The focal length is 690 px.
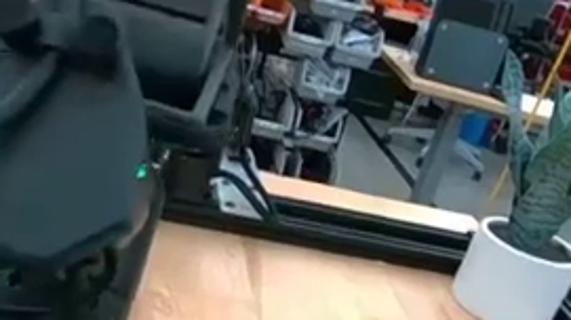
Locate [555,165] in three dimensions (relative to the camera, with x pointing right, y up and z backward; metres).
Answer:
(0.220, -0.006, -0.588)

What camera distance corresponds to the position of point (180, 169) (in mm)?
644

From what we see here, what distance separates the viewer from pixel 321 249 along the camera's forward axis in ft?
2.216

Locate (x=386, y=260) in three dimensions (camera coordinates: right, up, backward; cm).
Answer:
(10.0, -10.2, -69.1)

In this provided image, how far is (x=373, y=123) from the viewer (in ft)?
14.107

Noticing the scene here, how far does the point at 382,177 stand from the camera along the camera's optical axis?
3.628 metres

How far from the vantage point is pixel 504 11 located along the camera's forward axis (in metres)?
2.408

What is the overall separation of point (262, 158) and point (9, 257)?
2.237 meters

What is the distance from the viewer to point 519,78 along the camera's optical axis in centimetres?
65.0

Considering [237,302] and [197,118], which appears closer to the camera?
[197,118]

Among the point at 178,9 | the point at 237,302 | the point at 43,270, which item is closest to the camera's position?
the point at 43,270

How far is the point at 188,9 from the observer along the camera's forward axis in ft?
0.915

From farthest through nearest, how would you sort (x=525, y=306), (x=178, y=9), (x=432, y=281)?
(x=432, y=281), (x=525, y=306), (x=178, y=9)

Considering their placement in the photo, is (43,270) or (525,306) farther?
(525,306)

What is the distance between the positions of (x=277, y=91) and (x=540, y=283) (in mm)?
1825

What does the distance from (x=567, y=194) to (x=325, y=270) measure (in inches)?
8.49

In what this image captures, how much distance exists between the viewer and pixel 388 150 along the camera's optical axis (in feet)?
12.965

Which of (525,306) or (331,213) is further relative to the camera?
(331,213)

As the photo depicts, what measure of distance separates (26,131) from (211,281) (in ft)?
1.298

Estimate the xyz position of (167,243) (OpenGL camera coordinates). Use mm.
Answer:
(-106, -75, -600)

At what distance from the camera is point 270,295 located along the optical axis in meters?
0.565

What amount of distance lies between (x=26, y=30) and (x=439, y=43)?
227.2cm

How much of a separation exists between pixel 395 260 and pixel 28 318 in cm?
50.8
